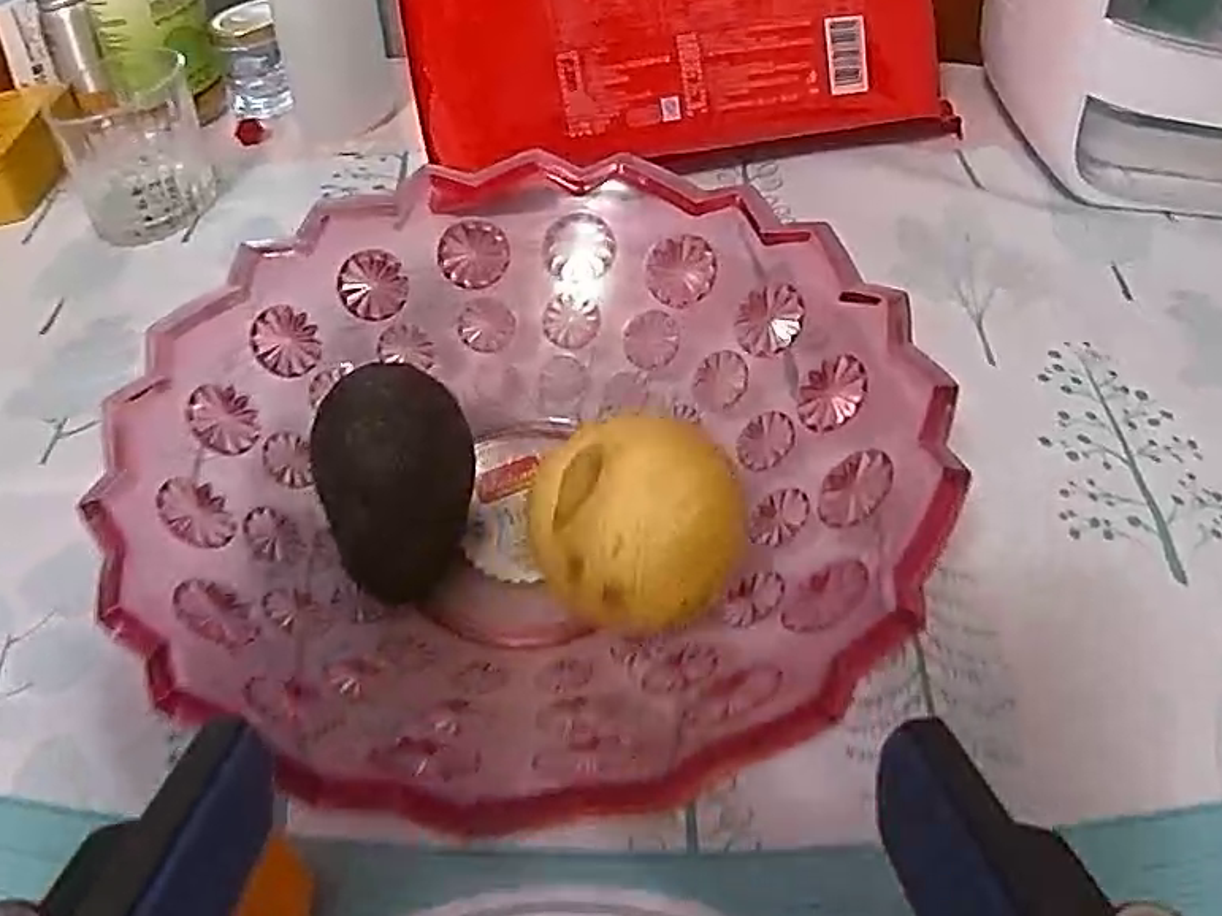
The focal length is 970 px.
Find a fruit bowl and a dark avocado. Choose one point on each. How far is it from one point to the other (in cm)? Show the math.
Fruit bowl: pixel (779, 553), depth ≈ 30.6 cm
Dark avocado: pixel (393, 477), depth ≈ 30.3 cm
Gap in the image plane ≈ 12.5 cm
Depth gap = 30.6 - 30.3 = 0.3 cm
Distance = √(gap in the image plane² + depth gap²) = √(12.5² + 0.3²) = 12.5 cm
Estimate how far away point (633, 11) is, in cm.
42.5
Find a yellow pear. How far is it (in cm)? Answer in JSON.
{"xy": [639, 522], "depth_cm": 27.0}
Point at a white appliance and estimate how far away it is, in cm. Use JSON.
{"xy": [1206, 15], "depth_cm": 36.3}
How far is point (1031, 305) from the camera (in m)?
0.417
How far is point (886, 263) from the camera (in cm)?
44.0
